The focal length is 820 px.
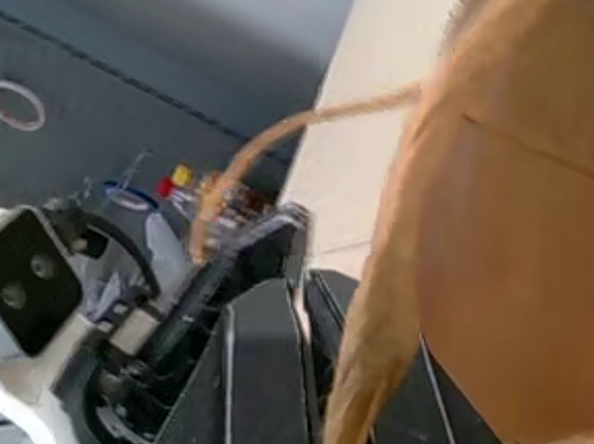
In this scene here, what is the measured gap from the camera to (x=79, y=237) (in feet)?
0.99

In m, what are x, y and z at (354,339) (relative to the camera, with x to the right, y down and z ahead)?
(0.005, 0.010, 0.070)

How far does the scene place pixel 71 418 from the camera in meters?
0.25

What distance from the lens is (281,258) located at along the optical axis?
21.8cm

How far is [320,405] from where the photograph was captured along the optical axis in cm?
6.9

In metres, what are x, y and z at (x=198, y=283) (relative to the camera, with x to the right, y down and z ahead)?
(-0.027, 0.017, 0.225)

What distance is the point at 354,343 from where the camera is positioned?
0.07 m

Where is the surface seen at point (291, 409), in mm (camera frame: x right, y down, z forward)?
(0, 15, 66)

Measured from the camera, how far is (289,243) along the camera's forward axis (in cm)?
21.8

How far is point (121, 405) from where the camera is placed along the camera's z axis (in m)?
0.24

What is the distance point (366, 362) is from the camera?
0.227ft

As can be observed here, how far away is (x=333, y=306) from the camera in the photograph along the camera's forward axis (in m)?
0.08
